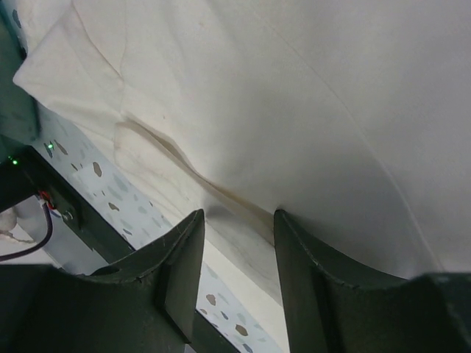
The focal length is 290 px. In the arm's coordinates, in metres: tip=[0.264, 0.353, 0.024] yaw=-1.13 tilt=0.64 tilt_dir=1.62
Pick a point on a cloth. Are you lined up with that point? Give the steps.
Cloth: pixel (319, 109)
Spot straight below the gripper: (239, 215)
Gap right in the image ≈ 0.031 m
Gap up in the image ≈ 0.063 m
Image right, in the arm's axes = (cos(yaw), sin(yaw)) = (cos(-1.13), sin(-1.13)) = (0.427, -0.904)
Image up, in the arm's axes = (-sin(yaw), cos(yaw)) = (0.904, 0.427)
Move = gap right × image right + gap up × image up = 0.031 × (0.427, -0.904) + 0.063 × (0.904, 0.427) = (0.070, -0.001) m
Target = tip + move = (0.264, 0.353) + (0.070, -0.001) = (0.334, 0.352) m
Distance to move = √(0.070² + (-0.001)²) = 0.070 m
Lined up (within 0.02 m)? 0.070 ≥ 0.02, so no
